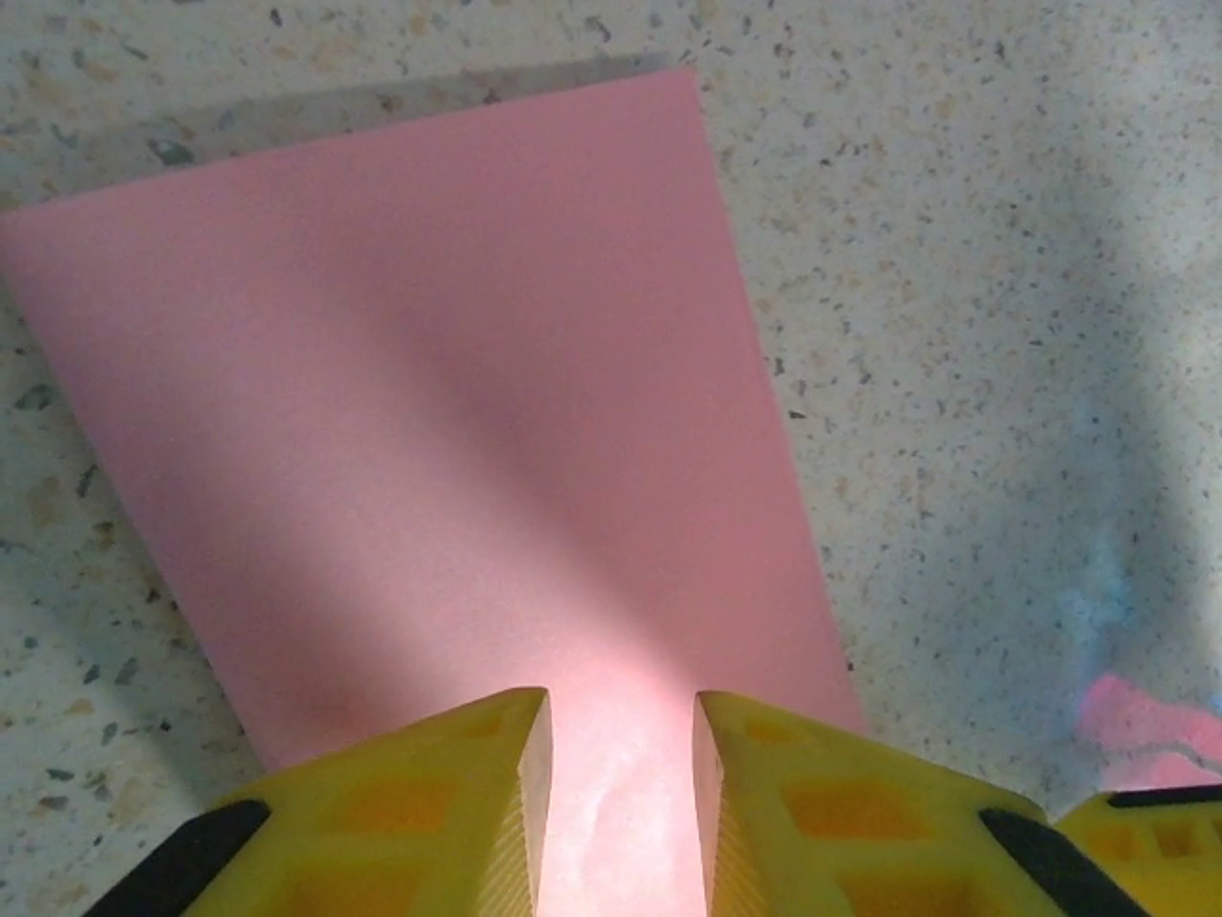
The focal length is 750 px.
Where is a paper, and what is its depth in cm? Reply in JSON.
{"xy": [417, 390], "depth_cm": 10.1}
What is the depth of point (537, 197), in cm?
10.9
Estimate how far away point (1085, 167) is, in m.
0.192
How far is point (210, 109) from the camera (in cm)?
8.6
